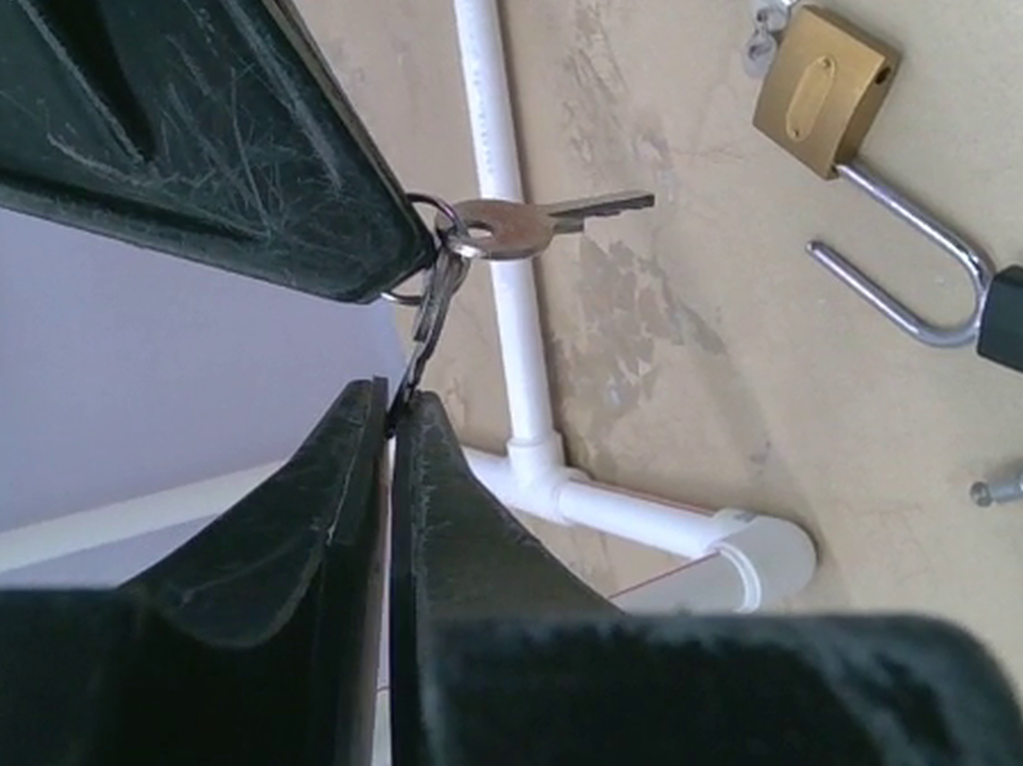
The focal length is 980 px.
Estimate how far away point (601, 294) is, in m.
0.556
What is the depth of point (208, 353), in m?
0.751
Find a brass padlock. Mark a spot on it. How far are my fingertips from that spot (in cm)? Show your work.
Where the fingertips would meet: pixel (394, 410), depth ≈ 14.8 cm
Brass padlock: pixel (830, 76), depth ≈ 38.4 cm
Ahead = object depth - fingertip depth = 38.4 - 14.8 = 23.6 cm
Right of the fingertips ≈ 15.9 cm
Down from the fingertips ≈ -9.3 cm
Distance = √(ahead² + right² + down²) = √(23.6² + 15.9² + (-9.3)²) = 29.9 cm
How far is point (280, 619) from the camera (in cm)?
6.4
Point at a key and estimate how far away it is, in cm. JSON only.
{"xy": [776, 1], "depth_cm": 41.8}
